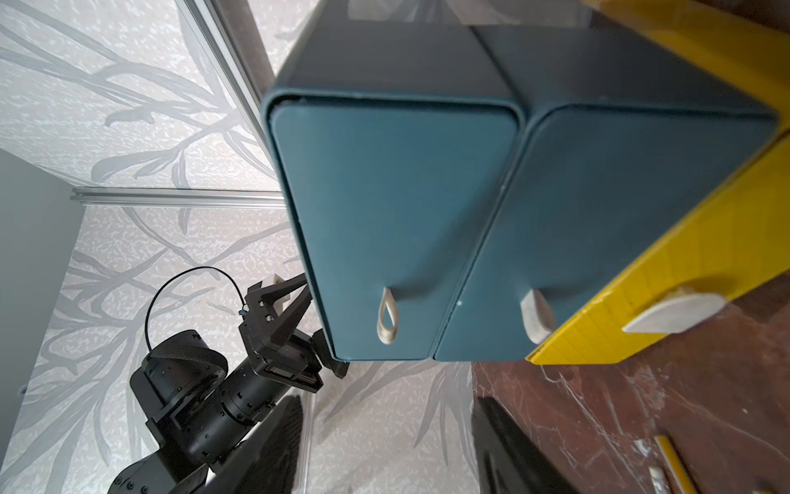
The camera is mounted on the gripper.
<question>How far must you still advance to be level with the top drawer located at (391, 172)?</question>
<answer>I'd say 0.9 in.</answer>
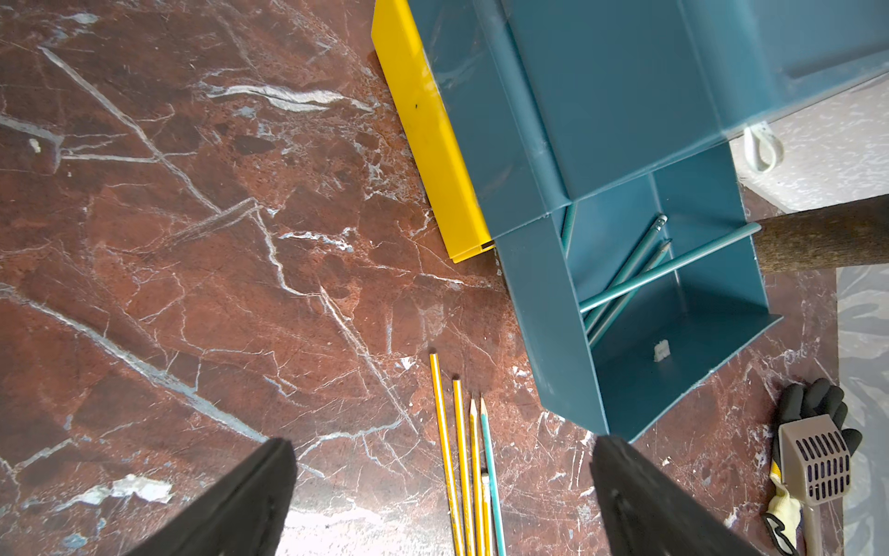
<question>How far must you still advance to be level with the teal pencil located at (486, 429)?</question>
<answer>I'd say 5.2 in.</answer>
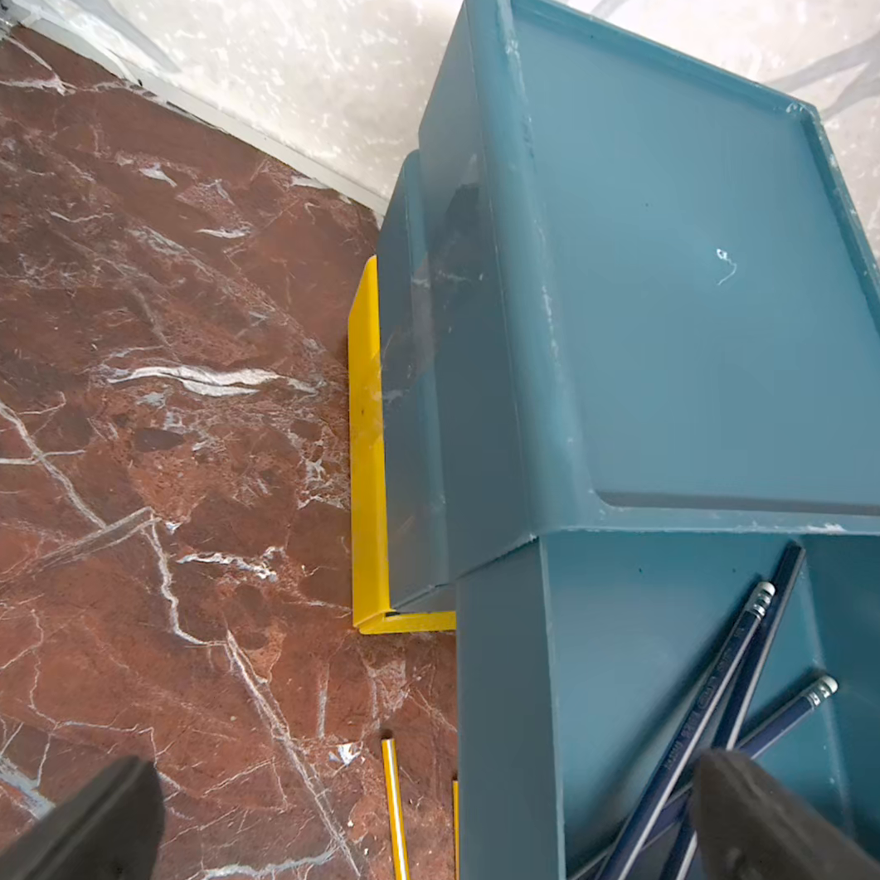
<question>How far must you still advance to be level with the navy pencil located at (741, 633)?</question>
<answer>I'd say 4.7 in.</answer>
